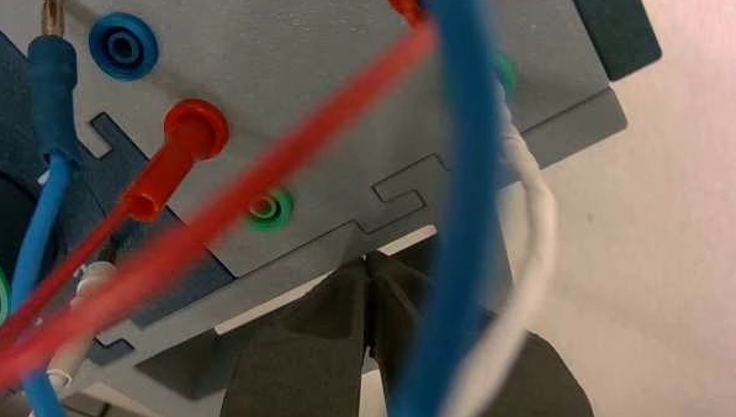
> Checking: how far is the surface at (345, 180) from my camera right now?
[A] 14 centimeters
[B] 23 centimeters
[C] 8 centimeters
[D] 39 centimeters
A
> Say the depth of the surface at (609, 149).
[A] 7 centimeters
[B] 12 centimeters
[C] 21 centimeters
C
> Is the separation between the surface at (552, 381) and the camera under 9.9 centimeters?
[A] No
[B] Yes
B
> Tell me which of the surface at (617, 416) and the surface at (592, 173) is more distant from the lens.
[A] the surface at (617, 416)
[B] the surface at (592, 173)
A
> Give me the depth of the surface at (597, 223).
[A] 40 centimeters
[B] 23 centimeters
B
